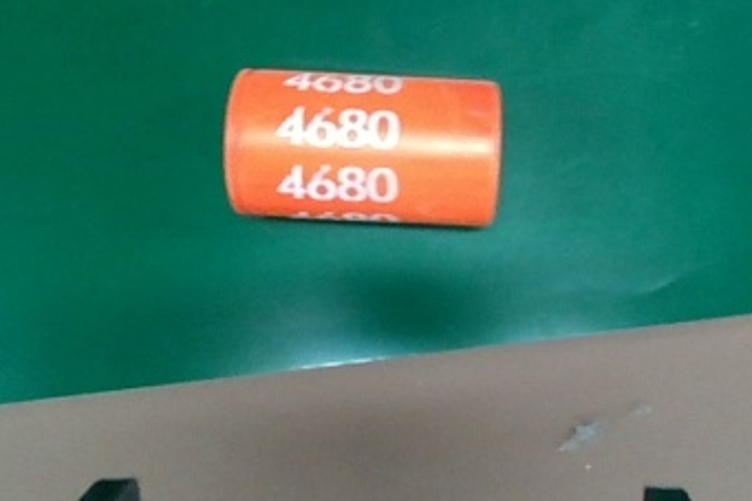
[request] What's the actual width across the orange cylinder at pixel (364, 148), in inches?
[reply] 1.2 in
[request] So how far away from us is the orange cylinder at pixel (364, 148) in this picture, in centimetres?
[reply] 17.9 cm
